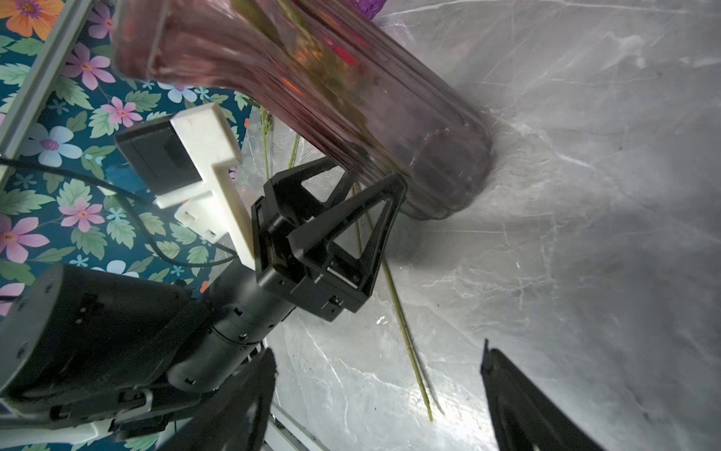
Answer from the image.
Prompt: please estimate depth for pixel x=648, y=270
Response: Approximately 5.4 inches.

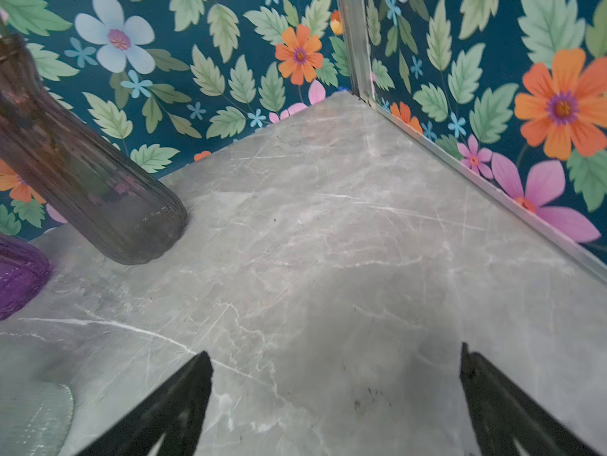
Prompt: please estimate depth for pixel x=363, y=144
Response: Approximately 14.2 inches.

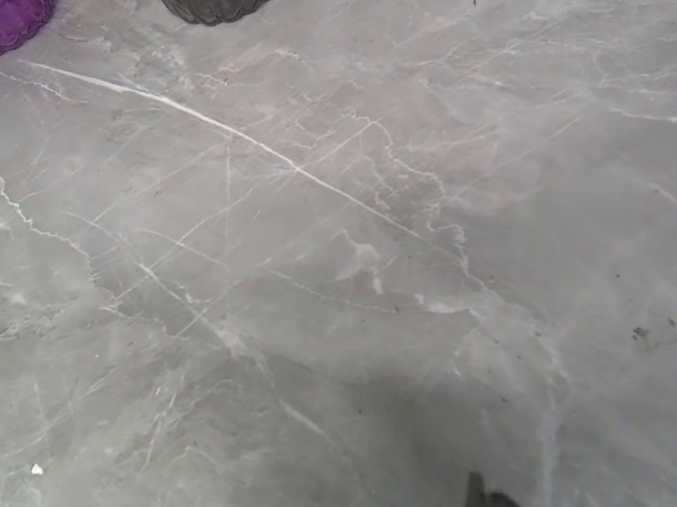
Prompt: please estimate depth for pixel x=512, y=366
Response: Approximately 9.2 inches.

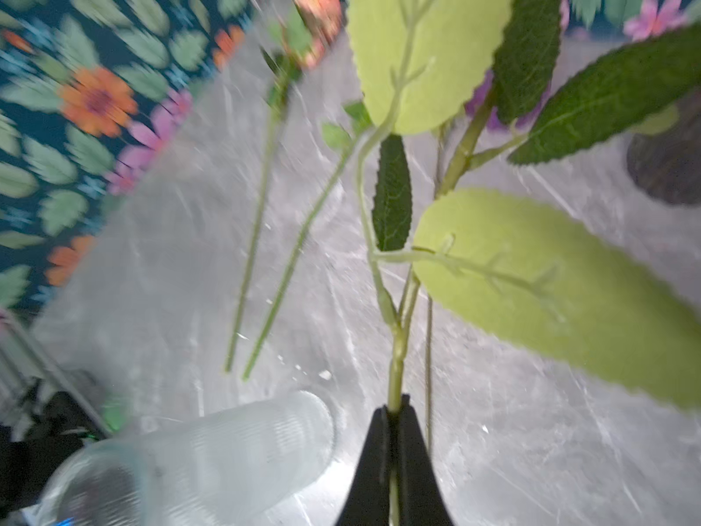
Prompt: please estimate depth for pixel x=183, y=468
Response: Approximately 7.2 inches.

